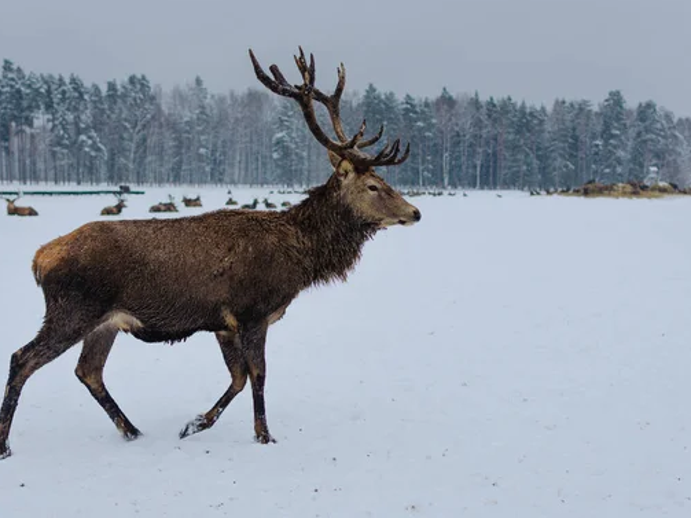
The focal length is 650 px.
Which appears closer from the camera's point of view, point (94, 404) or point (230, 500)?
point (230, 500)

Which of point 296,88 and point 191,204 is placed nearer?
point 296,88

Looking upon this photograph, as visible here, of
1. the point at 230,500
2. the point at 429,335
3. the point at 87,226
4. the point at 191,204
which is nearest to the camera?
the point at 230,500

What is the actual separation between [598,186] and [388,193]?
45044mm

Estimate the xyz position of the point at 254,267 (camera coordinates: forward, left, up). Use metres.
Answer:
(6.23, 0.88, -0.08)

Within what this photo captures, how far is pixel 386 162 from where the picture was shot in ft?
22.1

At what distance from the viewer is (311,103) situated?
7.31 metres

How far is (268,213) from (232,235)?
688mm

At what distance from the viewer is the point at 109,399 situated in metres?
6.23

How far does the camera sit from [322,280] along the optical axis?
266 inches

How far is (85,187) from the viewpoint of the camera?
251 feet

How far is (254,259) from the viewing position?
6274 mm

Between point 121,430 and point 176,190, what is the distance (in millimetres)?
67724

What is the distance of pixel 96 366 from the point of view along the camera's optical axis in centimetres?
630

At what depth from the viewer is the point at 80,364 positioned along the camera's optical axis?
20.6ft

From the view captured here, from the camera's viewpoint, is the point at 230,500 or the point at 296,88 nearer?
the point at 230,500

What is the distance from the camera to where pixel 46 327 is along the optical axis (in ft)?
18.5

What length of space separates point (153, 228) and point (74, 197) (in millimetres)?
50144

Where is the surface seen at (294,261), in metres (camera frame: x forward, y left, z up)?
(6.48, 0.51, -0.03)

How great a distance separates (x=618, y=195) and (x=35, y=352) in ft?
149

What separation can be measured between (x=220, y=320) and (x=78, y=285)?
1.31 metres

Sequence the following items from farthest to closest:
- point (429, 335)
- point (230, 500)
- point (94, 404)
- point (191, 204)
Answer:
1. point (191, 204)
2. point (429, 335)
3. point (94, 404)
4. point (230, 500)

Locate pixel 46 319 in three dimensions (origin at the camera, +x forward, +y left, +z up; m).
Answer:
(5.70, 2.68, -0.54)
